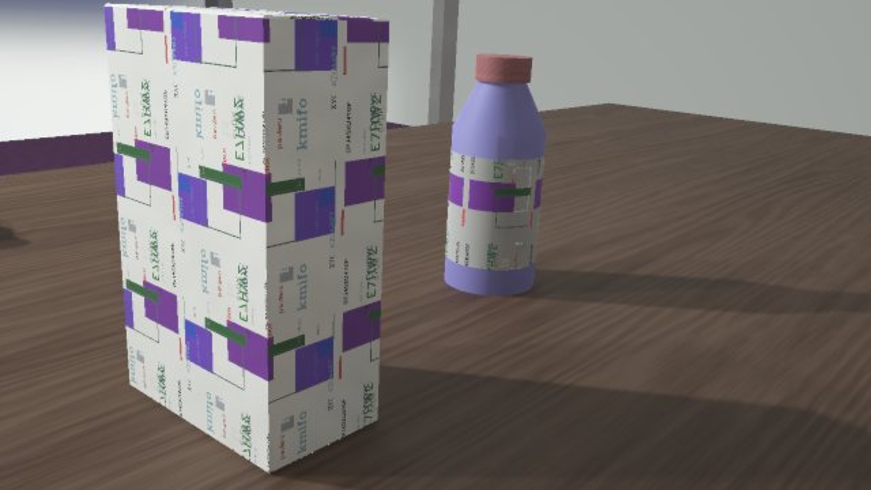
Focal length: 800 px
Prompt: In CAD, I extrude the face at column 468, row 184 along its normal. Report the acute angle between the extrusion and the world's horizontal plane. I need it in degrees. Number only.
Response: 0

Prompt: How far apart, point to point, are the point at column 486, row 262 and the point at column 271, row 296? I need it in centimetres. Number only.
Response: 20.2

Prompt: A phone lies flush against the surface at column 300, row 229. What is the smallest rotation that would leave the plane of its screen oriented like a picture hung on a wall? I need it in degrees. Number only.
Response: 0

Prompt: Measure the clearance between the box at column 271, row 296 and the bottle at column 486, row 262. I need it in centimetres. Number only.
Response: 13.6

